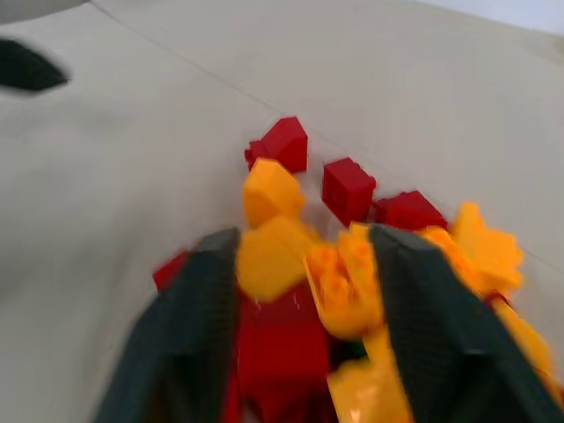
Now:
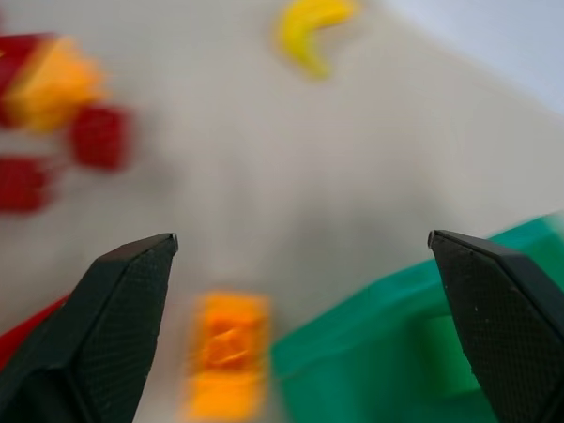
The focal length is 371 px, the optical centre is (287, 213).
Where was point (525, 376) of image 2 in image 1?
on the gripper
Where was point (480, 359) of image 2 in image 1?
on the gripper
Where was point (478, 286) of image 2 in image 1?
on the gripper
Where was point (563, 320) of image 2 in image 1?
on the gripper
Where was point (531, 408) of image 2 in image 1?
on the gripper
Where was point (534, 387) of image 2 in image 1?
on the gripper
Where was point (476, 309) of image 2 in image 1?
on the gripper
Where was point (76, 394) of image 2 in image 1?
on the gripper
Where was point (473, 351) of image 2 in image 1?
on the gripper
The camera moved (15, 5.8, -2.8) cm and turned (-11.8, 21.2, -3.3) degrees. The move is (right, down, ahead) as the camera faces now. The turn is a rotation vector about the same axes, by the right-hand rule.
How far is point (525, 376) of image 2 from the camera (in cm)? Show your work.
In image 1: it moves with the camera, so can't triangulate
Depth ≈ 6.5 cm
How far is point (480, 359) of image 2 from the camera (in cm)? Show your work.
In image 1: it moves with the camera, so can't triangulate
Depth ≈ 8.0 cm
